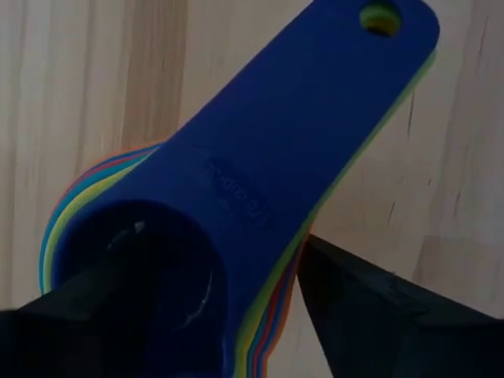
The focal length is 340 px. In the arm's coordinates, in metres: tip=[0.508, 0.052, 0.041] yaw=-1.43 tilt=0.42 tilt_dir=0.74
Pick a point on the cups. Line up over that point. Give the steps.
Cups: pixel (274, 189)
Where the gripper would land: (234, 251)
Offset right in the picture ≈ 0.014 m
Offset up in the picture ≈ 0.020 m
Picture right, in the arm's axes = (cos(yaw), sin(yaw)) = (cos(-1.43), sin(-1.43)) = (0.140, -0.990)
Picture up, in the arm's axes = (-sin(yaw), cos(yaw)) = (0.990, 0.140)
Move = offset right × picture right + offset up × picture up = 0.014 × (0.140, -0.990) + 0.020 × (0.990, 0.140) = (0.022, -0.011) m
Goal = tip + move = (0.508, 0.052) + (0.022, -0.011) = (0.530, 0.041) m
Length of the move = √(0.022² + (-0.011)²) = 0.025 m
Lined up before the move (within 0.02 m)? 0.025 ≥ 0.02, so no
